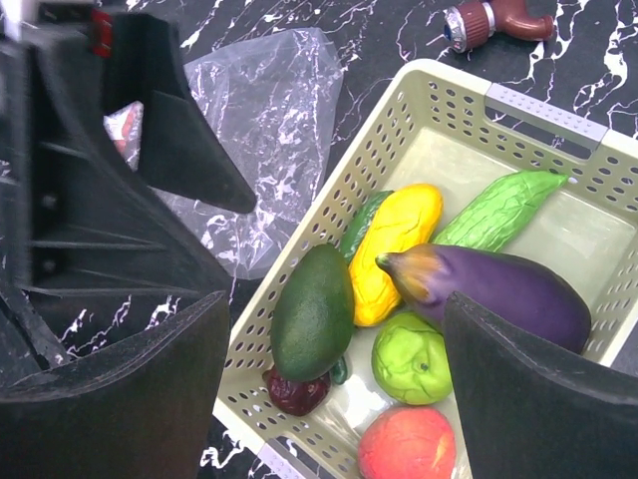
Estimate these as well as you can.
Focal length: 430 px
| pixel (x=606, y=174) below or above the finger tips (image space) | above |
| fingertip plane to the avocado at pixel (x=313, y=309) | 2.8 inches |
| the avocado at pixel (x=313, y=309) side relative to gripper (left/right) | left |
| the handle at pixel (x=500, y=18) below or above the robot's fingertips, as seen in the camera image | above |
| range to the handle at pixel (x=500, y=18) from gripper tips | 13.3 inches |
